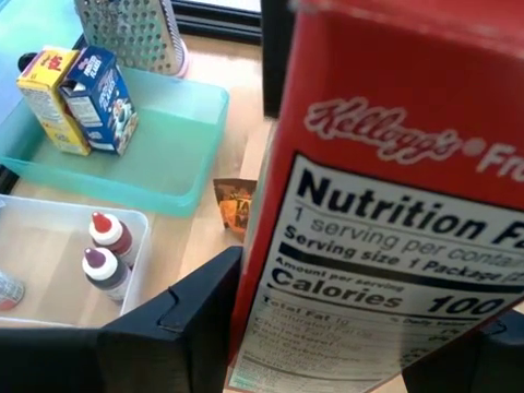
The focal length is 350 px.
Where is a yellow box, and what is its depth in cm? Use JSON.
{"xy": [39, 80], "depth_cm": 39.0}
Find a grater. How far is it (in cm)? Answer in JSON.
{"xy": [130, 26], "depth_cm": 50.3}
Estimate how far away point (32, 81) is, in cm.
38.9
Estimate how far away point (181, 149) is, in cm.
51.3
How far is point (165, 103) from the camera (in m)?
0.529
